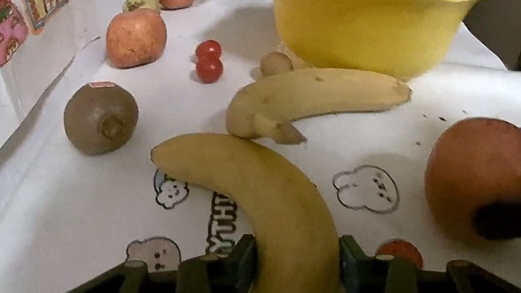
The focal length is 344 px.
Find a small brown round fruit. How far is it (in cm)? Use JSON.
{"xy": [276, 63], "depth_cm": 28.6}
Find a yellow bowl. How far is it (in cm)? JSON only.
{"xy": [369, 24], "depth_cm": 23.1}
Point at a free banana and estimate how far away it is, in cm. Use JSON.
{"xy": [318, 103], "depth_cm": 24.3}
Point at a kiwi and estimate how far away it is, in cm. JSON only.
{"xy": [101, 119], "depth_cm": 19.9}
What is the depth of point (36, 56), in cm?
20.5
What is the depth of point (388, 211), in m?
0.195
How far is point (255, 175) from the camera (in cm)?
16.6
